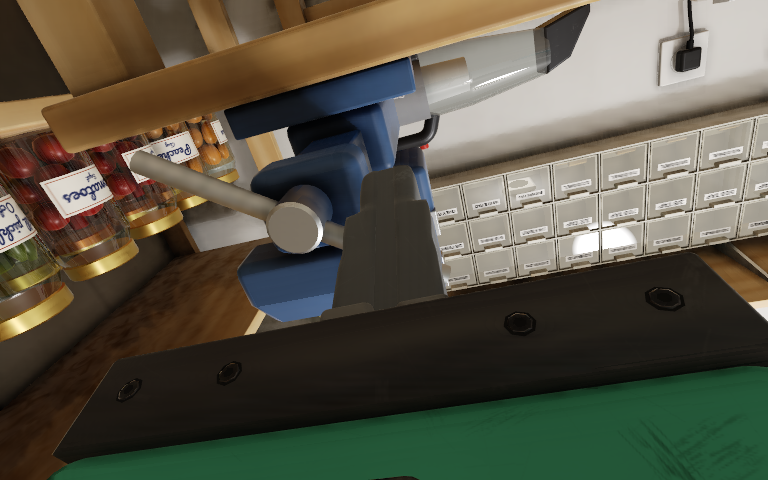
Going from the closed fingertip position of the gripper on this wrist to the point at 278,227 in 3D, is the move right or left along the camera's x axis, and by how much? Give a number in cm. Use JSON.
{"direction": "left", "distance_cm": 4.7}

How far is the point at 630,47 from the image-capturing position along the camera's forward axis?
745 mm

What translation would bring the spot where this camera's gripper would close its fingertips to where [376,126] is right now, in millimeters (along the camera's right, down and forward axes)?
(-8, -56, 101)

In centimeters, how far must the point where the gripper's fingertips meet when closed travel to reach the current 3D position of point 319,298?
8.5

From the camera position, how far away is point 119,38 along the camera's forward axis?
237mm

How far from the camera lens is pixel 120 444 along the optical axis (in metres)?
0.061

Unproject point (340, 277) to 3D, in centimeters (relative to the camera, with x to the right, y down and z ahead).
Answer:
(-1.2, 1.0, 9.9)

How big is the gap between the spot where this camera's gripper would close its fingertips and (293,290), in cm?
8.6

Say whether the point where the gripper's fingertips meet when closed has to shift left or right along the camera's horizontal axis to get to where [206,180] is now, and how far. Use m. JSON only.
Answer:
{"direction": "left", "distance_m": 0.076}

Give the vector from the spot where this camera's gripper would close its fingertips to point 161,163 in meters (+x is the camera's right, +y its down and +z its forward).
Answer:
(-0.094, -0.011, 0.001)

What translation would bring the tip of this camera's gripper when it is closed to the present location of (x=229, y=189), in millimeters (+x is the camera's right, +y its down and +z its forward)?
(-67, -1, 4)

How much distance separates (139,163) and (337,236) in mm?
84

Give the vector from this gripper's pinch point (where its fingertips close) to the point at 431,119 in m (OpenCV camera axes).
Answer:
(0.077, -0.182, 0.477)

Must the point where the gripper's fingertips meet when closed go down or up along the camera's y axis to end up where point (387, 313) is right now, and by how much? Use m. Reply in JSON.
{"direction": "down", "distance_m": 0.034}

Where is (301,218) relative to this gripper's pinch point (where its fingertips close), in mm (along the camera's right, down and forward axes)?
(-37, 12, 0)

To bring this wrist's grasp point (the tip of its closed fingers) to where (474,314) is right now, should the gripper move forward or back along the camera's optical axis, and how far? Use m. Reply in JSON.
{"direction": "back", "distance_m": 0.089}

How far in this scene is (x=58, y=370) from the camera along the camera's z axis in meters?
0.600

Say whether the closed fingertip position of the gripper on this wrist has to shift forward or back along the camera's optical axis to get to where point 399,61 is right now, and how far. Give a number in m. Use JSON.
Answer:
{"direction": "forward", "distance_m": 0.064}
